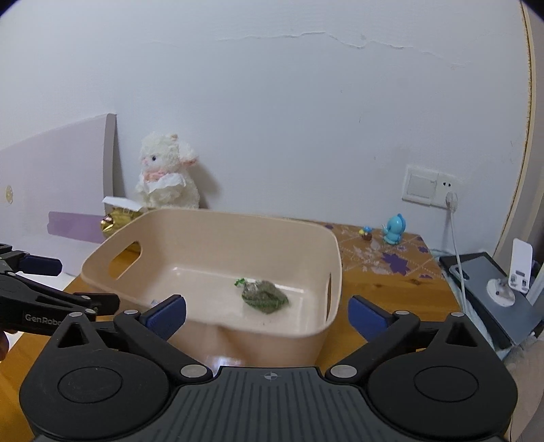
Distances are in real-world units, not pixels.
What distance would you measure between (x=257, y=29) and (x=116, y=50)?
42.3cm

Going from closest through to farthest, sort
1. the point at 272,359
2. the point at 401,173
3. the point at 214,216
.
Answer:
the point at 272,359
the point at 214,216
the point at 401,173

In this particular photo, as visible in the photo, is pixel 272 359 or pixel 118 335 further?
pixel 272 359

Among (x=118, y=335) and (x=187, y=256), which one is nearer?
(x=118, y=335)

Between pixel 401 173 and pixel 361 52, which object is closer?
pixel 361 52

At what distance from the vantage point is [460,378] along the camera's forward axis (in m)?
0.045

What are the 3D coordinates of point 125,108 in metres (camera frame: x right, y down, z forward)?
(-0.421, -0.376, 0.568)

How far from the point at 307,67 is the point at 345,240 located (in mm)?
411

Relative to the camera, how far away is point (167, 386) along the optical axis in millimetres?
49

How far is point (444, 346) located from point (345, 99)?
571 millimetres

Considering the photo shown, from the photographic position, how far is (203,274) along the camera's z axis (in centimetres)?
43.6

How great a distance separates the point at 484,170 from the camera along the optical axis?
19.56 inches

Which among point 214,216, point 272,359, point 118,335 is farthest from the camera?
point 214,216

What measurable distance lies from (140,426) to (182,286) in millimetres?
398

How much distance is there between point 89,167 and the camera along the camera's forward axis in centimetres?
59.1

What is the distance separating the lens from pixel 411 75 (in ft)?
1.423

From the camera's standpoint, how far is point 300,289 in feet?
1.327

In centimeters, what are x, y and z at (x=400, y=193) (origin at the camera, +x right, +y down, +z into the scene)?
(32.5, -11.7, 58.2)

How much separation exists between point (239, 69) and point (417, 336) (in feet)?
2.019

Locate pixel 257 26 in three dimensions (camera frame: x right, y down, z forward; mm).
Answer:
(-35, -493, 433)

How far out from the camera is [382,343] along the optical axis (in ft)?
0.229

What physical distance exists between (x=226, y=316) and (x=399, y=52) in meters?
0.651

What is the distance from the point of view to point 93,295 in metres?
0.162
